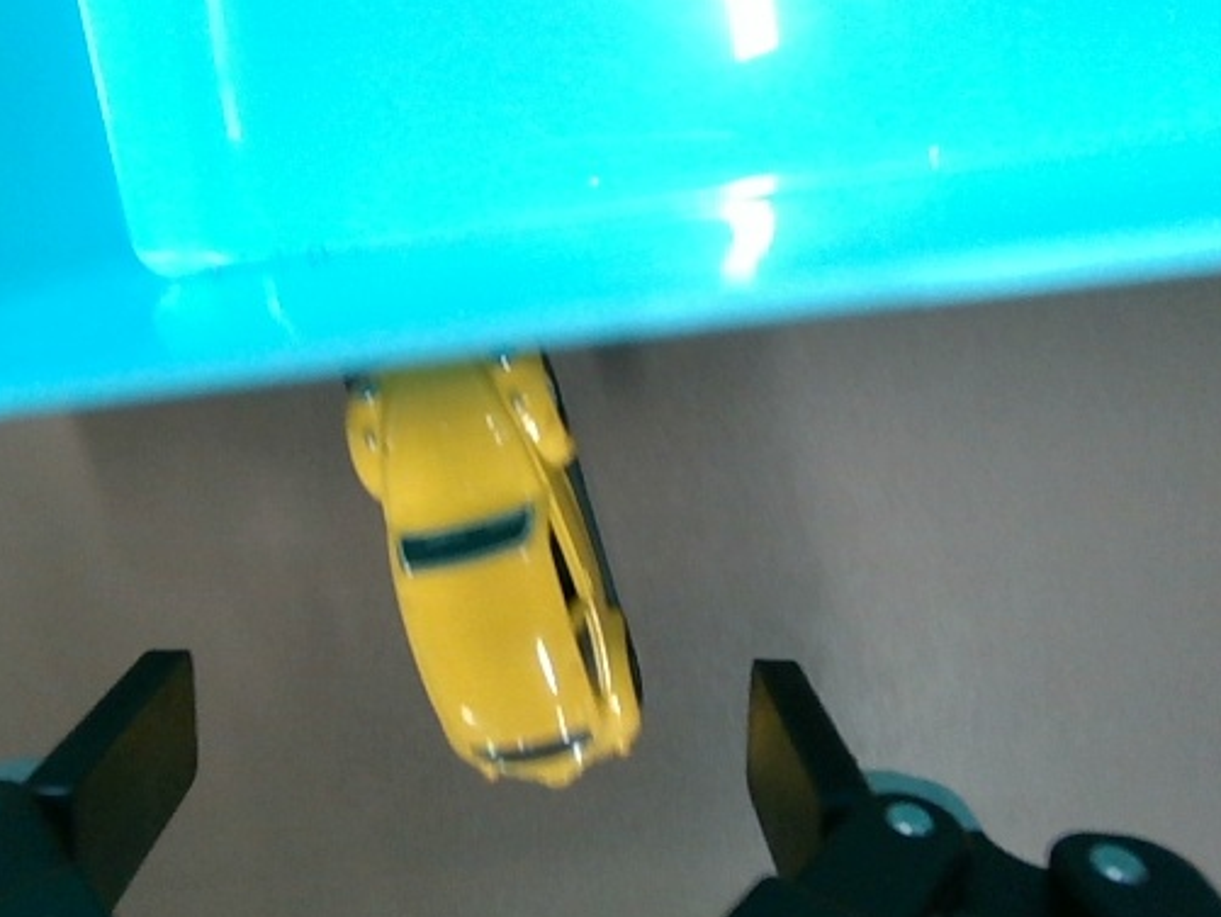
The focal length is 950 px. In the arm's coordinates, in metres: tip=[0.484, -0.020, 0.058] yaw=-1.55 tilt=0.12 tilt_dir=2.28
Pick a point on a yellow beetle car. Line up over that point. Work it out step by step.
Yellow beetle car: pixel (463, 448)
Where the gripper would land: (498, 626)
Gap right in the picture ≈ -0.007 m
Gap up in the picture ≈ 0.035 m
Picture right, in the arm's axes = (cos(yaw), sin(yaw)) = (cos(-1.55), sin(-1.55)) = (0.021, -1.000)
Picture up, in the arm's axes = (-sin(yaw), cos(yaw)) = (1.000, 0.021)
Move = gap right * picture right + gap up * picture up = -0.007 * (0.021, -1.000) + 0.035 * (1.000, 0.021) = (0.035, 0.008) m
Goal = tip + move = (0.484, -0.020) + (0.035, 0.008) = (0.519, -0.012) m
Distance to move = sqrt(0.035^2 + 0.008^2) = 0.036 m
Lined up before moving (within 0.02 m)? 0.036 >= 0.02, so no
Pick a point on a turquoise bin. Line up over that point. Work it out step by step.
Turquoise bin: pixel (171, 76)
Where the gripper would land: (498, 626)
Gap right in the picture ≈ -0.076 m
Gap up in the picture ≈ 0.117 m
Picture right, in the arm's axes = (cos(yaw), sin(yaw)) = (cos(-1.55), sin(-1.55)) = (0.021, -1.000)
Picture up, in the arm's axes = (-sin(yaw), cos(yaw)) = (1.000, 0.021)
Move = gap right * picture right + gap up * picture up = -0.076 * (0.021, -1.000) + 0.117 * (1.000, 0.021) = (0.115, 0.078) m
Goal = tip + move = (0.484, -0.020) + (0.115, 0.078) = (0.599, 0.058) m
Distance to move = sqrt(0.115^2 + 0.078^2) = 0.139 m
Lined up before moving (within 0.02 m)? 0.139 >= 0.02, so no
